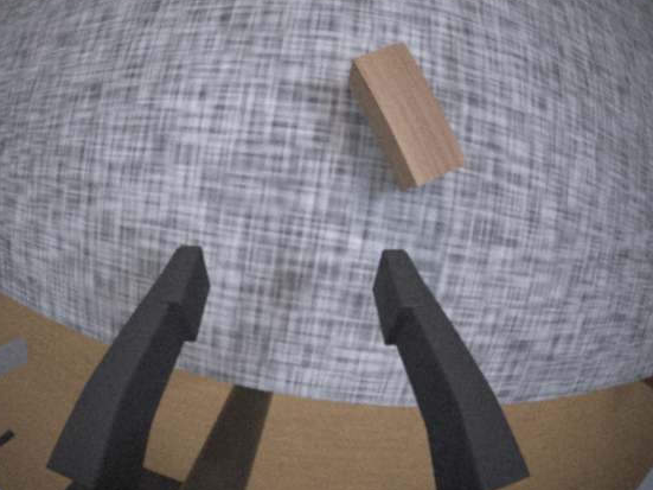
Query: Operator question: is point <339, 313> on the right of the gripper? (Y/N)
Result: Y
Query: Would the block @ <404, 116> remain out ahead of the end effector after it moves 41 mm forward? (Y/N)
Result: Y
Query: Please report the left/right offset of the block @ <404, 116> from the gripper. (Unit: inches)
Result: The left/right gap between the gripper fingers and the block @ <404, 116> measures 2.4 in to the right.
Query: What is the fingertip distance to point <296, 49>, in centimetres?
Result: The Euclidean distance from the gripper fingertips to point <296, 49> is 15.7 cm.
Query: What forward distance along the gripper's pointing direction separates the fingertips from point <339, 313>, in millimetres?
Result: Counting only the direction the gripper points, point <339, 313> is ahead of the jaw tips by 36 mm.
